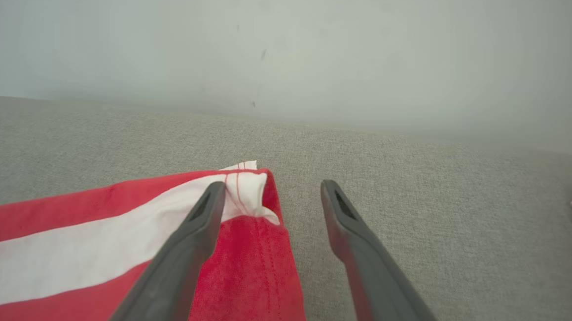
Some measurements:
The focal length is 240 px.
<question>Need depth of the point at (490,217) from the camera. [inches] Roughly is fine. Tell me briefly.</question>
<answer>Roughly 7 inches.</answer>
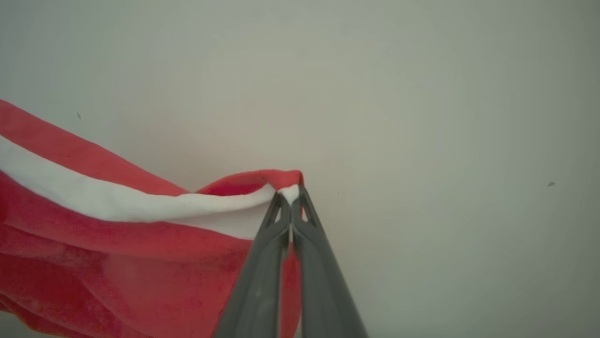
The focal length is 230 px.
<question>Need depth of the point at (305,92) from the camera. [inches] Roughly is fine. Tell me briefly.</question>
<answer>Roughly 9 inches.</answer>
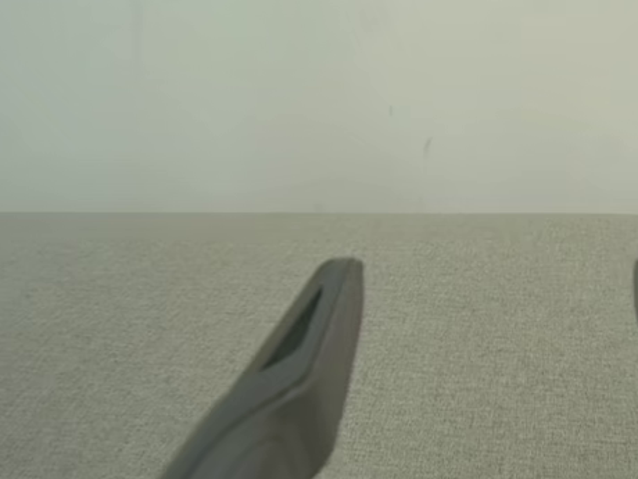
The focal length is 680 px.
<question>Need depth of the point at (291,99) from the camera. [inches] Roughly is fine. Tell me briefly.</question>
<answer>Roughly 27 inches.</answer>
